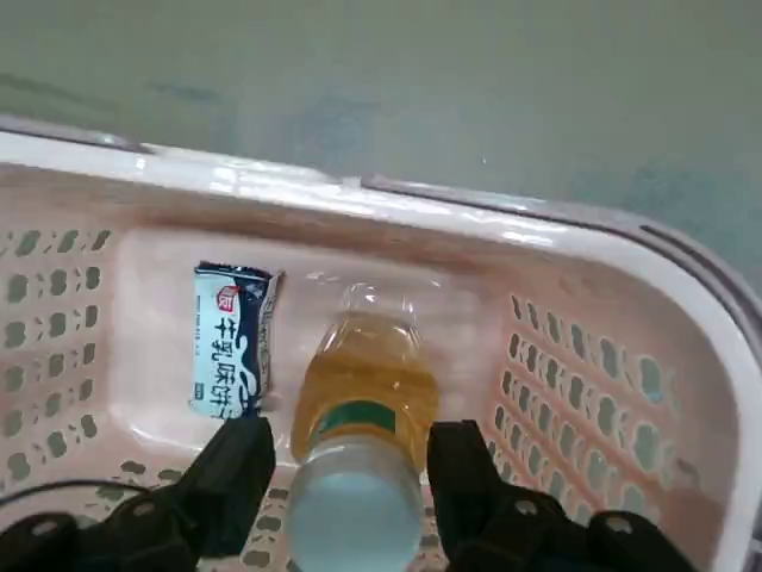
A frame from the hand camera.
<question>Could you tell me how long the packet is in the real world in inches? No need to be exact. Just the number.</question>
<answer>4</answer>
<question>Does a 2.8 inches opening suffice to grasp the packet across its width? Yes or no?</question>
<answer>Yes</answer>
